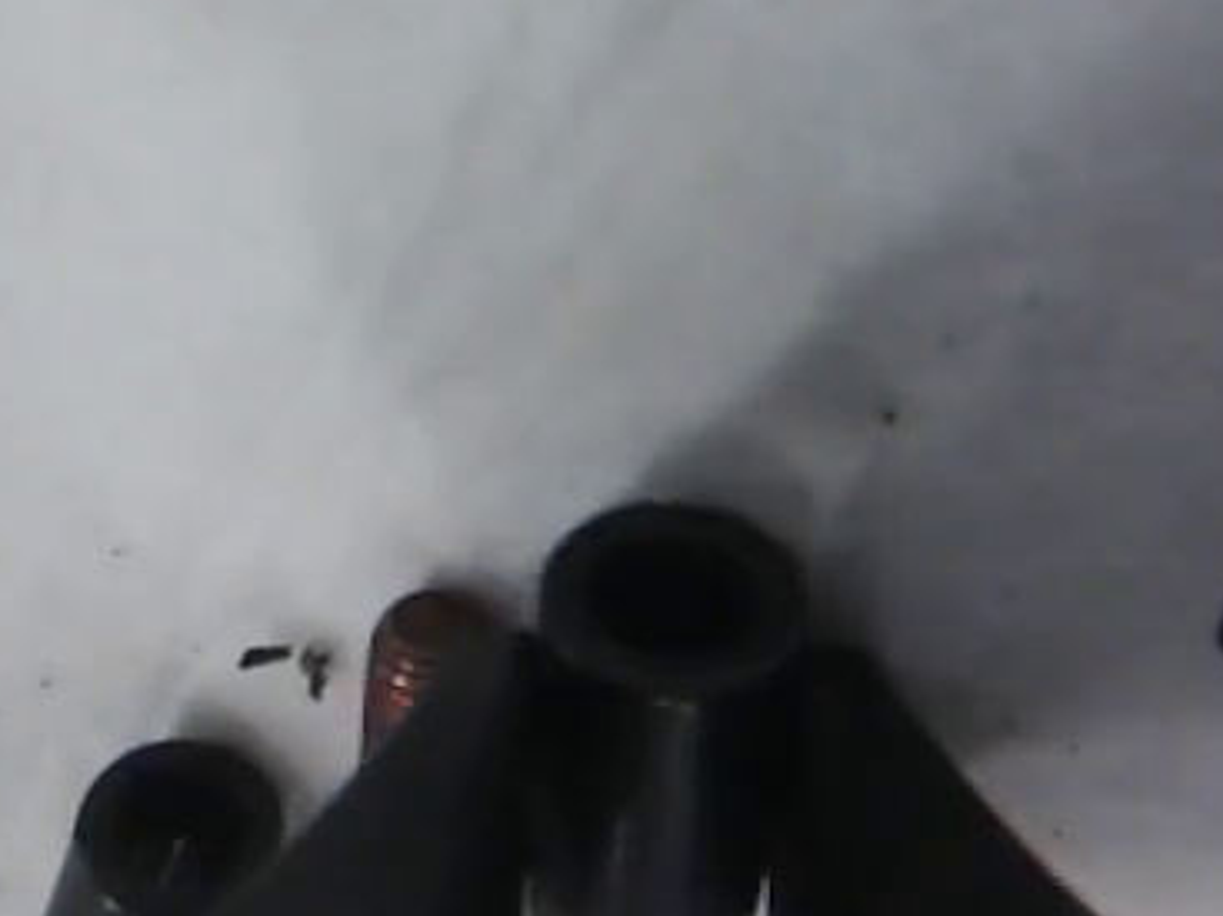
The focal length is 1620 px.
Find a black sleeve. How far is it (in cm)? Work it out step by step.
Location: (658, 757)
Endpoints: (538, 736), (765, 768)
Size in pixels = √((765 − 538)² + (768 − 736)²) = 229 px
Actual size ≈ 1.5 cm
Depth = focal length × actual size ÷ size in pixels = 1620 × 1.5 ÷ 229 = 10.6 cm
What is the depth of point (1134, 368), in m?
0.094
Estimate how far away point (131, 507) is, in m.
0.135
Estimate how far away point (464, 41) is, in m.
0.098
